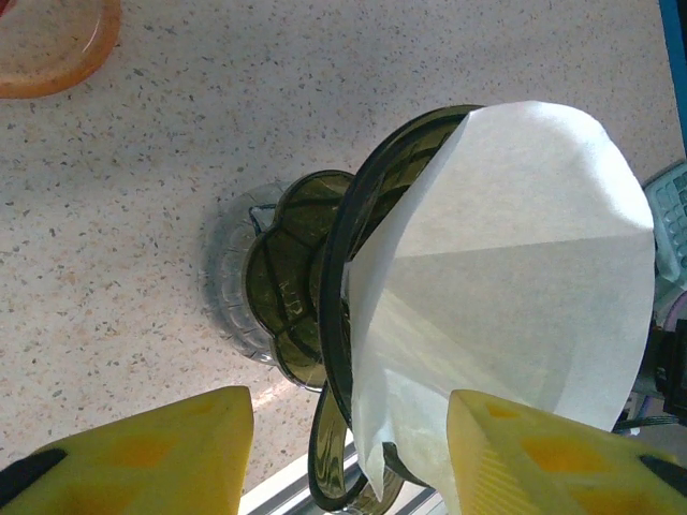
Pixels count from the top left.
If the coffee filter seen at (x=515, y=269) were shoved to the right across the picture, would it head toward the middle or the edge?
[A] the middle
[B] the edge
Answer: B
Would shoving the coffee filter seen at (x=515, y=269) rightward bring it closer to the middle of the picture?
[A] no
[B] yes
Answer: A
